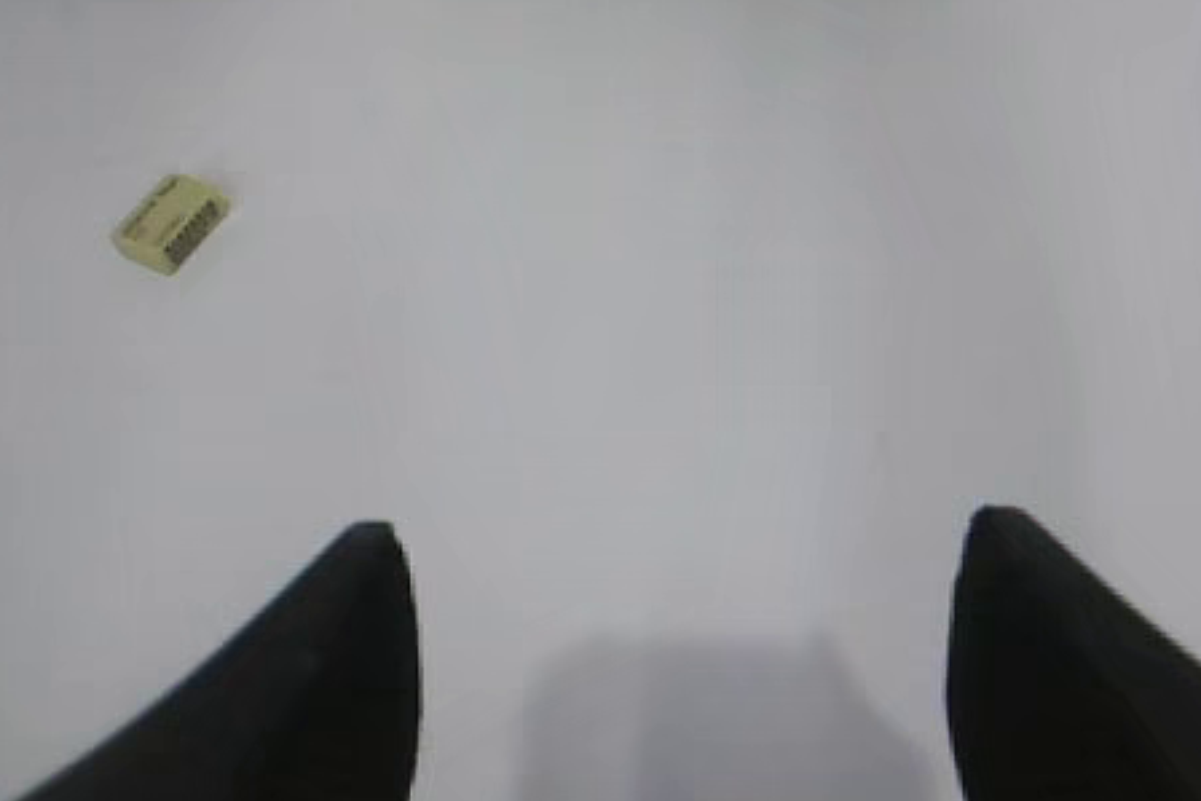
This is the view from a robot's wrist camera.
How wide is the yellow eraser @ x=186, y=207 where the fingers would close on it? In mm, please.
My estimate is 22 millimetres.

Please tell me the depth of the yellow eraser @ x=186, y=207 as seen from the camera. In mm, please.
I'd estimate 424 millimetres.

How much length does the yellow eraser @ x=186, y=207 have? In mm, please.
Roughly 32 millimetres at its longest.

